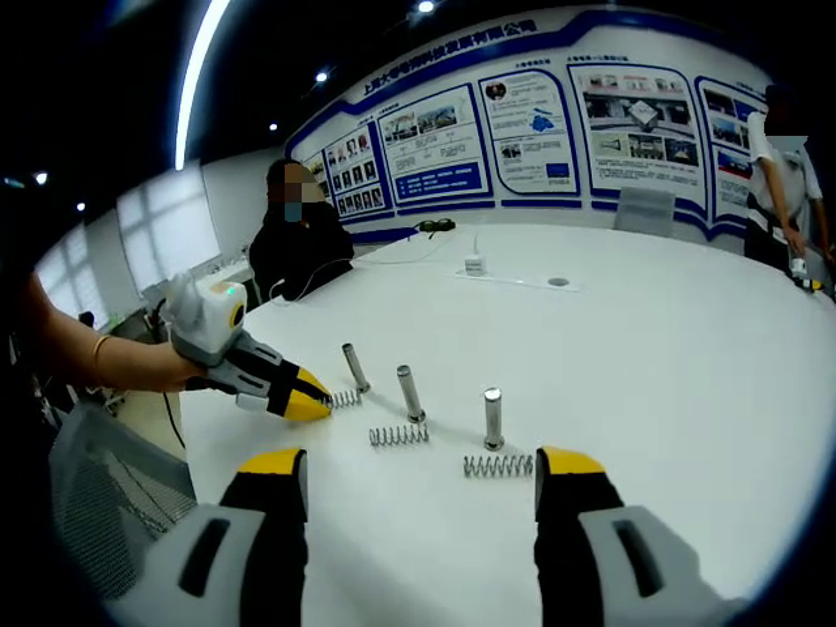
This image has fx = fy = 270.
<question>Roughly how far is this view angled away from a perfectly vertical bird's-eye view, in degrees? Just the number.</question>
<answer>65</answer>
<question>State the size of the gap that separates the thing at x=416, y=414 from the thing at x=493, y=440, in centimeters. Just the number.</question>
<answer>6.4</answer>
